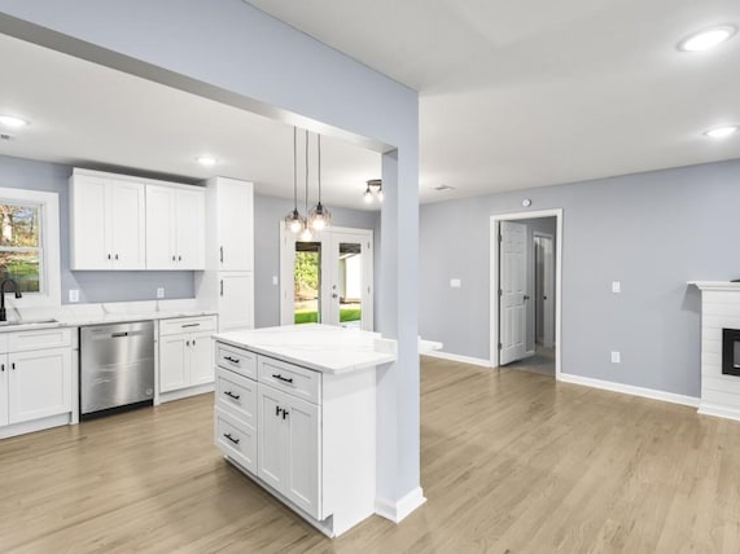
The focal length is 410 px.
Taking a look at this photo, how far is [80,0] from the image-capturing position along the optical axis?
121cm

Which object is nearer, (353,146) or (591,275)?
(353,146)

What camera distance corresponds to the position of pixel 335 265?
6.78 m

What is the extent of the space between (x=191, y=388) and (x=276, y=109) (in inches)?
147

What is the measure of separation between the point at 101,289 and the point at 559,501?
449 cm

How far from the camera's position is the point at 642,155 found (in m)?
3.86

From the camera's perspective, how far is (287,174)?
4447 millimetres

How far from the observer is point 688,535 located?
2.19 meters

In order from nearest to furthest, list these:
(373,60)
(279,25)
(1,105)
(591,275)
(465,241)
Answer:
(279,25) < (373,60) < (1,105) < (591,275) < (465,241)

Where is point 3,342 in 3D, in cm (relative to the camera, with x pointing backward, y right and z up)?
(-334, -301, -54)

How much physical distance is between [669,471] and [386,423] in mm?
2097

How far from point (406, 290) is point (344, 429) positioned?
32.9 inches

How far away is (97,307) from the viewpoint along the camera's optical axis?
422cm

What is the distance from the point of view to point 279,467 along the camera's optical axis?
2385 mm

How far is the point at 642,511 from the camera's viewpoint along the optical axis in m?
2.40

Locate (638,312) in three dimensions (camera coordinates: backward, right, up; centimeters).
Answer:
(-454, 294, -39)

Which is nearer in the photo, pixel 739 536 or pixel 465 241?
pixel 739 536

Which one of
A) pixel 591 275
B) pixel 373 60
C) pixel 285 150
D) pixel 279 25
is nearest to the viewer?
pixel 279 25

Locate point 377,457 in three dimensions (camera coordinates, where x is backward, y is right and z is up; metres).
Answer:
(-2.39, 0.04, -1.05)

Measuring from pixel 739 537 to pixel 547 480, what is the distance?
0.94m

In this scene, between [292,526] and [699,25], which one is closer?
[699,25]

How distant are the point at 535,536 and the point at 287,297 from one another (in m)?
4.51

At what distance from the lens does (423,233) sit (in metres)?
6.59
